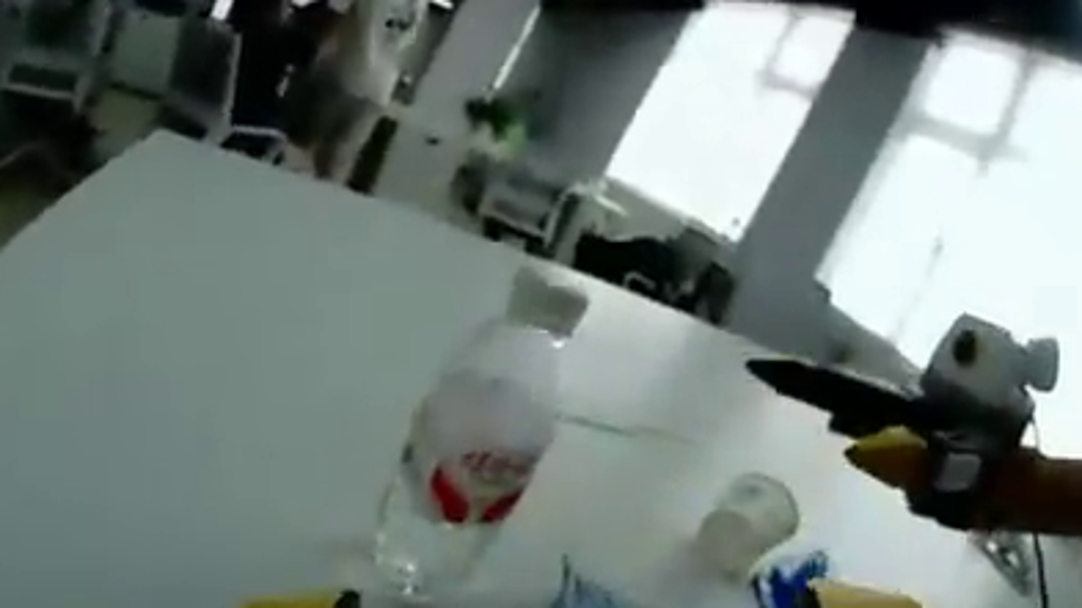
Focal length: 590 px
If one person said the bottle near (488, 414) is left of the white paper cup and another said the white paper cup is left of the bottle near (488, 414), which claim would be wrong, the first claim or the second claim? the second claim
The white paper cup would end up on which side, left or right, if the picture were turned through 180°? left
